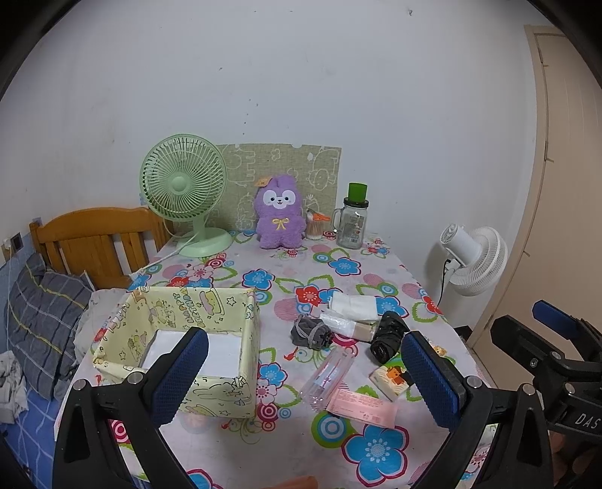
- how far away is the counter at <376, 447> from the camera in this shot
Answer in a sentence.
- From the lens, the counter at <376, 447> is about 20.6 cm away.
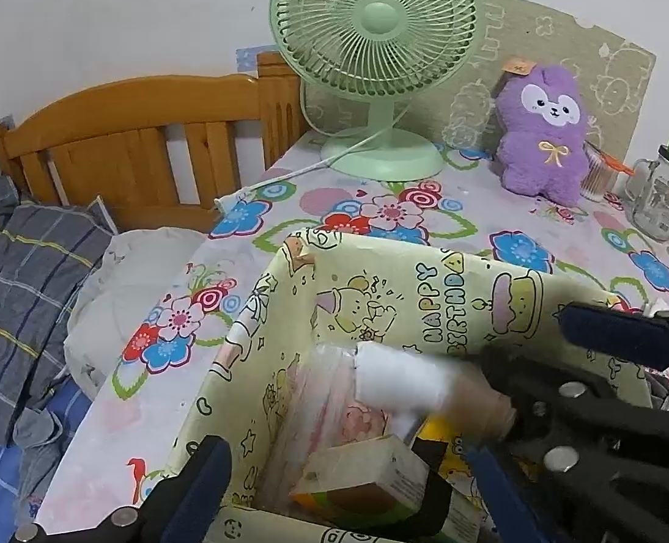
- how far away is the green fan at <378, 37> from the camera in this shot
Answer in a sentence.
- From the lens, the green fan at <378, 37> is about 32.2 cm away.
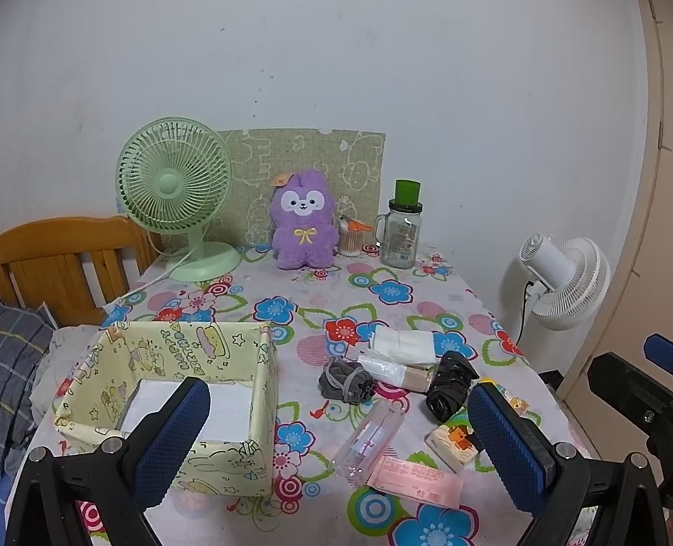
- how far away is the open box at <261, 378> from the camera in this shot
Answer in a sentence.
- From the lens, the open box at <261, 378> is about 24.9 cm away.
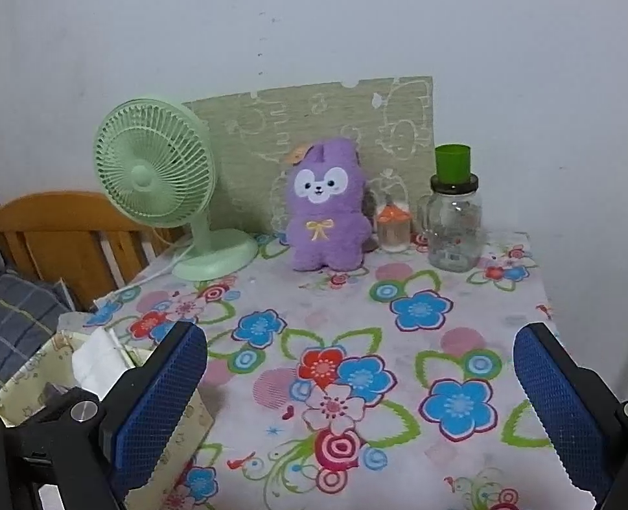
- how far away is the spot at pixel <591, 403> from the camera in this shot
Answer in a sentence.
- From the lens, the spot at pixel <591, 403> is about 6.8 cm away.
